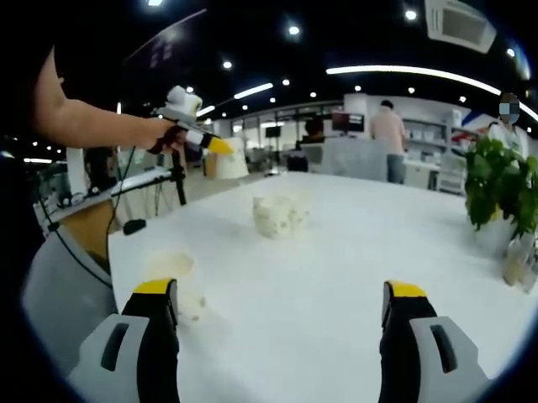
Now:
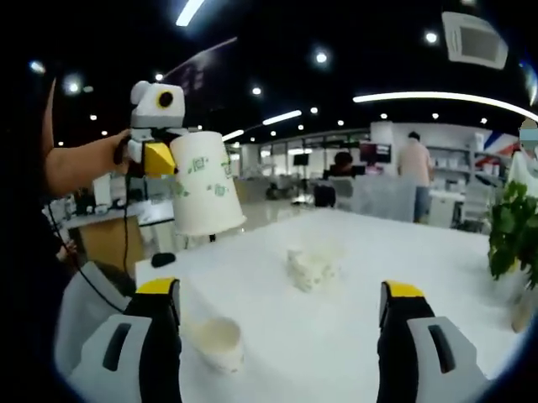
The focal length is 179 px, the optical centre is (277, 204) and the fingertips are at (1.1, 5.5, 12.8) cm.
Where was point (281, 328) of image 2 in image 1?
[246, 275]
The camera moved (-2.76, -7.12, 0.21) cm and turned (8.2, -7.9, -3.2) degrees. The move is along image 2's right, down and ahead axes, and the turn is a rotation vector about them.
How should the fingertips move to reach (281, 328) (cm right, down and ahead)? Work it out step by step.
Same point in image 1: (246, 275)
Lens distortion: too large to triangulate
Estimated depth: about 28.4 cm
Right of the camera: about 0.8 cm
Down from the camera: about 24.2 cm
From the fingertips = (right, down, depth) - fingertips = (0.8, 24.2, 28.4) - (1.1, 5.5, 12.8) = (-0.3, 18.7, 15.6) cm
Between the fingers? no
